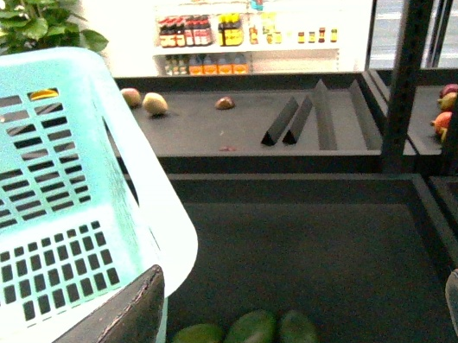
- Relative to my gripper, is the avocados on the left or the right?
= left
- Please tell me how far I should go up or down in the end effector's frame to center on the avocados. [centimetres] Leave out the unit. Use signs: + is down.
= 32.9
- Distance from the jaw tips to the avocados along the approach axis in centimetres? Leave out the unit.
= 24.3
